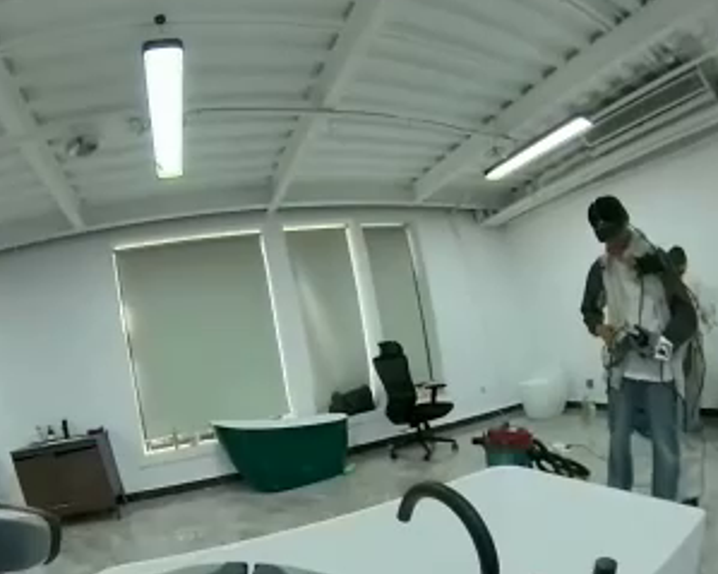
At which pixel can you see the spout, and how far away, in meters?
[486,555], 0.388 meters

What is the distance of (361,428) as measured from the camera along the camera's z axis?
3.806 meters

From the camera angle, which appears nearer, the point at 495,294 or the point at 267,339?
the point at 267,339

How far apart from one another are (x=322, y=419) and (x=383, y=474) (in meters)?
0.744

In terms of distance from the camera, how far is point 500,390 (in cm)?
476.2

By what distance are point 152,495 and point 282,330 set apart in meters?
2.191

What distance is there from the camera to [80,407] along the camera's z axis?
2590 mm

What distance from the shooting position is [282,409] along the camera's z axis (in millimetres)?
3622

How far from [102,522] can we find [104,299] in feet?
7.087

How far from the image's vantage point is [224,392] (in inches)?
132.79

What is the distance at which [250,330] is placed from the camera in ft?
11.990

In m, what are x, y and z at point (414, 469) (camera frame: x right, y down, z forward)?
(0.558, 1.568, 3.016)

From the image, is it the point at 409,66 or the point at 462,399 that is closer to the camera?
the point at 409,66

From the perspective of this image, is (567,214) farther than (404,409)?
Yes

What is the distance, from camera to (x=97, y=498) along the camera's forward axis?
207.3 cm

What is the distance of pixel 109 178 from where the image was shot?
2676 mm

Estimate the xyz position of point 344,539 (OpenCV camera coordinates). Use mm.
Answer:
(-4, 751, 939)

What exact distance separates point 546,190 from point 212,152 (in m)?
3.607
